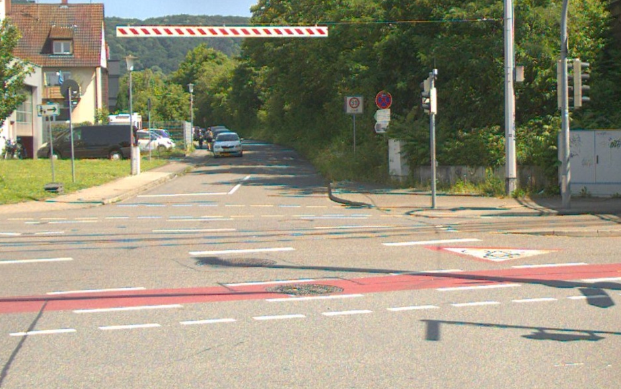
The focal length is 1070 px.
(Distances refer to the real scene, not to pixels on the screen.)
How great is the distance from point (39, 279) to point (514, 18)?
20.2 meters

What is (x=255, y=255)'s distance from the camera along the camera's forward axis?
1488 centimetres

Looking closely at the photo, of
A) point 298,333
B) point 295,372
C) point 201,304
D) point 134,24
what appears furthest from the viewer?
point 134,24

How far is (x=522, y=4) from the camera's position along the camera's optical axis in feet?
102

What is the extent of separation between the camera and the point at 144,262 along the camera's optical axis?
14224mm

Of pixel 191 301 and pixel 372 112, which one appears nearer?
pixel 191 301

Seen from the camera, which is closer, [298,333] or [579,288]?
[298,333]

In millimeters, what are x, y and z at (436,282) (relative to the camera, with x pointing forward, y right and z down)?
(12377, 1463, 976)

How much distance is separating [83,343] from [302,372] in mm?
1989

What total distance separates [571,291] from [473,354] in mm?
3829

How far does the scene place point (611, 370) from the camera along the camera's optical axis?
769 cm

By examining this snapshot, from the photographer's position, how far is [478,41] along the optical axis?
3196 cm

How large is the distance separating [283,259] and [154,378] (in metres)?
7.04

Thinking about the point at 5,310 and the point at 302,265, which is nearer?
the point at 5,310

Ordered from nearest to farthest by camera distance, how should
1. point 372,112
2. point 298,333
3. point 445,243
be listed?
point 298,333, point 445,243, point 372,112

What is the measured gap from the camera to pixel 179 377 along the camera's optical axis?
24.5 feet

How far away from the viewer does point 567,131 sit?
25615 mm

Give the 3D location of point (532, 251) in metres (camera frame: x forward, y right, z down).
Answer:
(15.28, 3.21, 0.79)

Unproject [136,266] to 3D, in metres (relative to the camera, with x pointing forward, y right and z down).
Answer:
(13.81, -2.19, 0.87)

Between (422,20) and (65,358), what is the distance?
93.6ft

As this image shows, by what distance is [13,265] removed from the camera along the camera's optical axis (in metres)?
14.1

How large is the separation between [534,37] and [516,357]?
23.5 metres

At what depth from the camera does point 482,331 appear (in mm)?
9142
